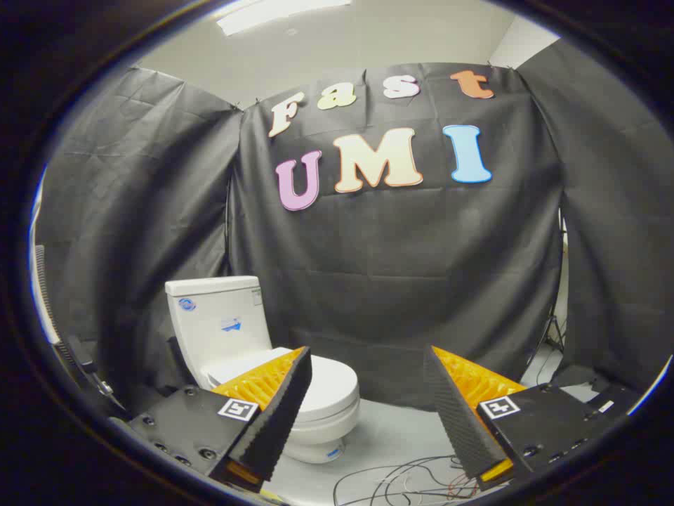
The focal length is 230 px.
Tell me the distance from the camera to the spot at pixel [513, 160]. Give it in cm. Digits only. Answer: 63.6
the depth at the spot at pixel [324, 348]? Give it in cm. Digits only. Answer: 105.1
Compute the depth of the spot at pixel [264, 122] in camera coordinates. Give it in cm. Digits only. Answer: 117.2
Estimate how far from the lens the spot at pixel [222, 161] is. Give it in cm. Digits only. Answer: 110.7
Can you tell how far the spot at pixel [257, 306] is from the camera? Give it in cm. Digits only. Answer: 84.2
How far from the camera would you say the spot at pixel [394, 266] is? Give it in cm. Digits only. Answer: 85.4
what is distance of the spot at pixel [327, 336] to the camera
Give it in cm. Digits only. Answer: 103.8
